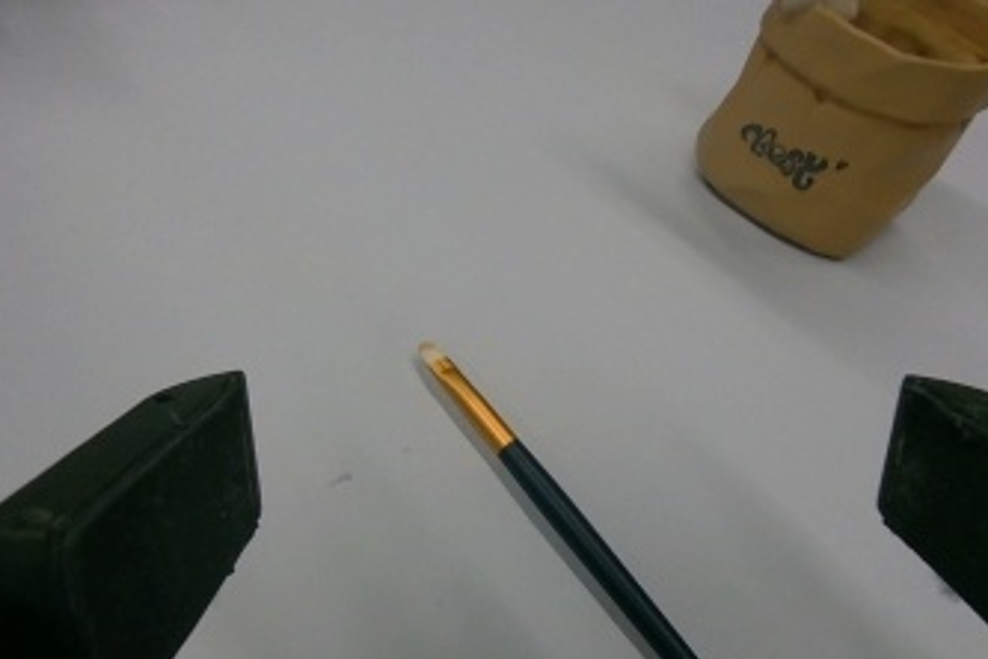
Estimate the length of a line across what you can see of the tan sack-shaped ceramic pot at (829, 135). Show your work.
Actual size ~ 7.3 cm
Opposite edges: (756, 38), (945, 156)
Size in pixels = sqrt((945 - 756)**2 + (156 - 38)**2) = 223 px
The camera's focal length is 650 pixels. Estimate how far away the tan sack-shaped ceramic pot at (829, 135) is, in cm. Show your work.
Depth = focal length * actual size / size in pixels = 650 * 7.3 / 223 = 21.3 cm
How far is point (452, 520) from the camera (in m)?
0.167
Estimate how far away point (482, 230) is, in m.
0.237
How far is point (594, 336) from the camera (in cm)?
21.0
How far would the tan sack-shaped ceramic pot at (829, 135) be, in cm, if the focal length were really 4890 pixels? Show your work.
Depth = focal length * actual size / size in pixels = 4890 * 7.3 / 223 = 160.1 cm
